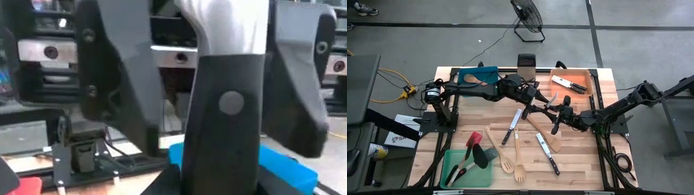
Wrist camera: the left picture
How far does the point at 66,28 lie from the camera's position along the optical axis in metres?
0.150

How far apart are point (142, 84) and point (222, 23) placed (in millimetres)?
32

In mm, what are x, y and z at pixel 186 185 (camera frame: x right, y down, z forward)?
(4, 25, 85)

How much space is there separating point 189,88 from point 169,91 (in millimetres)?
10

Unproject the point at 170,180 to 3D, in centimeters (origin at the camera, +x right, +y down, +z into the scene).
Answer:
(-0.1, 2.4, 9.0)

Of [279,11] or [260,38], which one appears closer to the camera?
[260,38]

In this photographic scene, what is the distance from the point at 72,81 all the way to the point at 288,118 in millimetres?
107

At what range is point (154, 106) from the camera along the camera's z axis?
0.087 meters

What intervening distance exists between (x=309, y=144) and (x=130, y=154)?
0.688m

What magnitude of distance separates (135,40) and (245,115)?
0.187 ft

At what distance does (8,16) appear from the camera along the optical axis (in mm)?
146

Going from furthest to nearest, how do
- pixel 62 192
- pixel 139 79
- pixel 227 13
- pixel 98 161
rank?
pixel 98 161, pixel 62 192, pixel 139 79, pixel 227 13

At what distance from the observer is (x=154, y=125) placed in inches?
3.19

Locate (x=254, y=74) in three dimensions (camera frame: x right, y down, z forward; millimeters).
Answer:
(20, -6, 78)

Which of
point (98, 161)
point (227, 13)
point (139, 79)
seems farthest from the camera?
point (98, 161)

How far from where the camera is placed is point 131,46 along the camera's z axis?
4.55 inches

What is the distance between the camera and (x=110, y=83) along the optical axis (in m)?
0.139

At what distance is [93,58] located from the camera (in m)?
0.136

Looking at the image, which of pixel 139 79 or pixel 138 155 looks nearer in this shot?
pixel 139 79

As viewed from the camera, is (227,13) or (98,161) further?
(98,161)

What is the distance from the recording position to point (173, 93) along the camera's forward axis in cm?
16.4

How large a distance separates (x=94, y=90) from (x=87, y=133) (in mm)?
495

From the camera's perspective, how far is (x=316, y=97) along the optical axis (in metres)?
0.092
